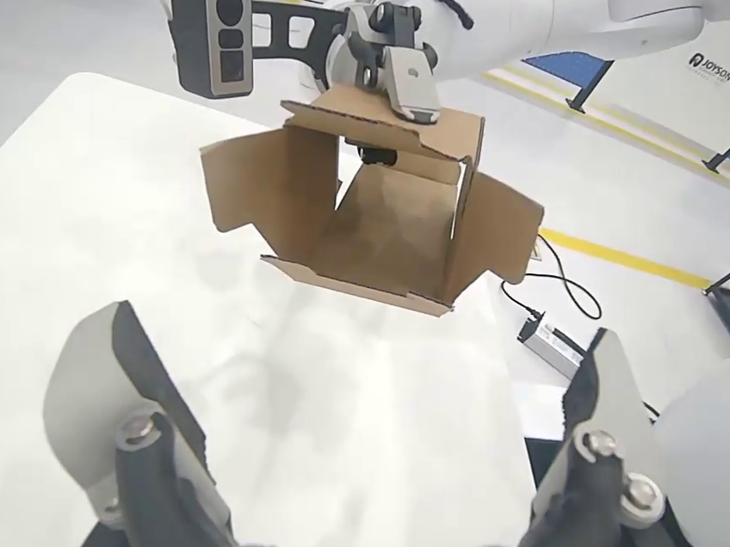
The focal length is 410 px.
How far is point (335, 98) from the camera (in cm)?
19.4
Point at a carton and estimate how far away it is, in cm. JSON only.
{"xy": [378, 212], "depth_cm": 25.9}
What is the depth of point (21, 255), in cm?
35.6
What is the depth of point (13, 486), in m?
0.263
